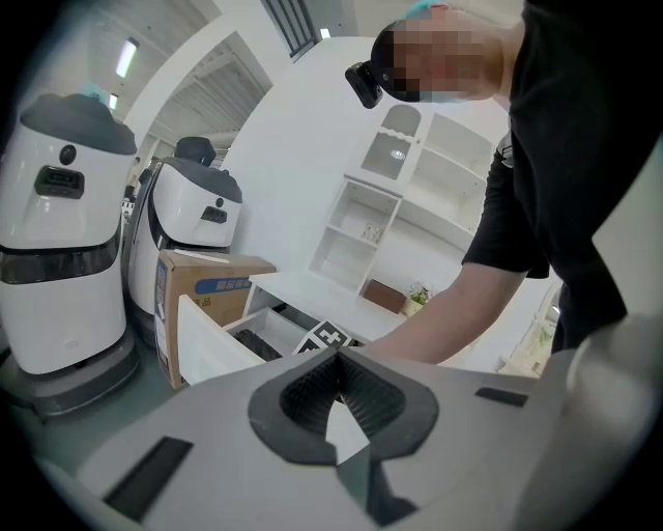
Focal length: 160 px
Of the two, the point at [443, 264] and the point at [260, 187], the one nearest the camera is the point at [443, 264].
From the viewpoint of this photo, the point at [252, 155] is 1100mm away.
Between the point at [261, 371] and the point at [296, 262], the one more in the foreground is the point at [261, 371].
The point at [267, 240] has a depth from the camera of 1064mm.
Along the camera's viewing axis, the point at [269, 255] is 1061mm out.
